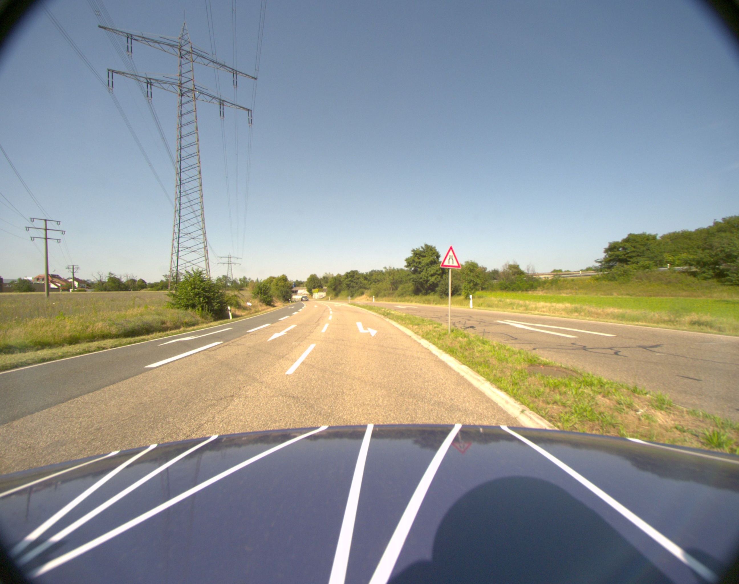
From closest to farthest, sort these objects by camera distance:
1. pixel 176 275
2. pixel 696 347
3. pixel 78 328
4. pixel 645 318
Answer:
1. pixel 696 347
2. pixel 78 328
3. pixel 645 318
4. pixel 176 275

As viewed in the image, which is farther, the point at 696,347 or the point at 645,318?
the point at 645,318

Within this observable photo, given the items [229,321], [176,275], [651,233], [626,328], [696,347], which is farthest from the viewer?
[651,233]

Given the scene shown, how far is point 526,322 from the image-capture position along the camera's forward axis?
12.9 meters

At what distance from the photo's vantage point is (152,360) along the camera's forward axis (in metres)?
7.36

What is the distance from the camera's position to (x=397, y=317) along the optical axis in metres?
15.3

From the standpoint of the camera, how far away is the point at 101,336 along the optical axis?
10936 mm

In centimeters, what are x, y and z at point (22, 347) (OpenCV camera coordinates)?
(-1113, 169, 830)

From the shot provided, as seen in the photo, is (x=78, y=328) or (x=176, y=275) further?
(x=176, y=275)

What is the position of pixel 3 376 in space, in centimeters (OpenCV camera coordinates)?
(-872, 193, 616)

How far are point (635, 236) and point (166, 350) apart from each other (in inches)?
3952

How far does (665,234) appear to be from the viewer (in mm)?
67220

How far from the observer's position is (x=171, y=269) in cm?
4719

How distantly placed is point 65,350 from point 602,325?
20533 mm

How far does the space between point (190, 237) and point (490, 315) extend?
2297 inches

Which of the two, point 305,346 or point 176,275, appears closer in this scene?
point 305,346

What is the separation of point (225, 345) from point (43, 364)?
14.1ft

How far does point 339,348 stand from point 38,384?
21.7 ft

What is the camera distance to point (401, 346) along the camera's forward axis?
8.07m

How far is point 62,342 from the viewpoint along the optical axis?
9.39 m

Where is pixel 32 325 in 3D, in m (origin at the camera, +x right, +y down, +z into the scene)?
(-15.75, 1.42, 12.06)

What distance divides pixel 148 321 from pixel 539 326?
1968cm

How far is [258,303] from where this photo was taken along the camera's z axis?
39.9m
